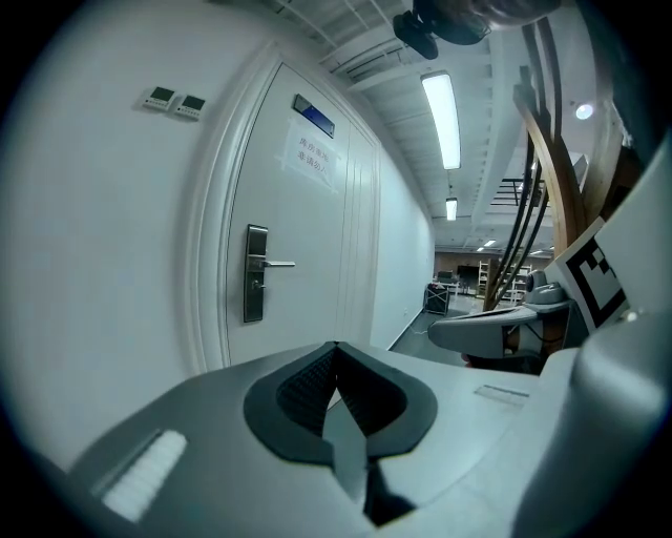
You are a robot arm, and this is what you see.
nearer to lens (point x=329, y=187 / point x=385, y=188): point x=329, y=187
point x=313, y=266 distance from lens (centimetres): 69.8
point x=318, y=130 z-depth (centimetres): 63.9
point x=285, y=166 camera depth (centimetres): 54.0
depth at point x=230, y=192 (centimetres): 40.5
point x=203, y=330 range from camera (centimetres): 36.5
